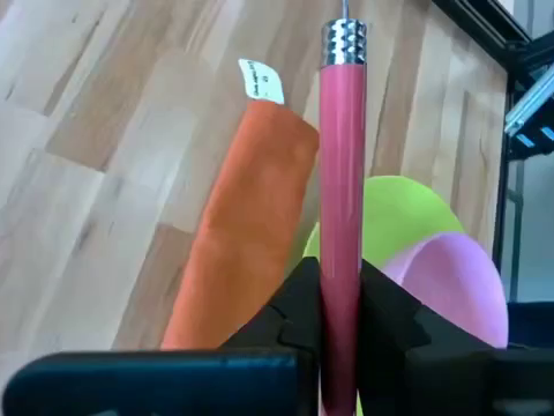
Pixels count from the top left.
straight-line distance the fork seen at (339, 173) to pixel (179, 255):
23.0 cm
straight-line distance pixel (203, 320) to pixel (122, 165):
12.4 cm
straight-line distance pixel (395, 243) to pixel (293, 309):
34.3 cm
straight-line distance pixel (27, 255) to pixel (354, 65):
24.5 cm
the fork seen at (339, 173) camera range:
7.8 cm
sensor-to-pixel (354, 65) distance:
7.5 cm
depth reading for pixel (179, 255):
28.6 cm
farther of pixel (122, 165) and pixel (293, 309):
pixel (122, 165)
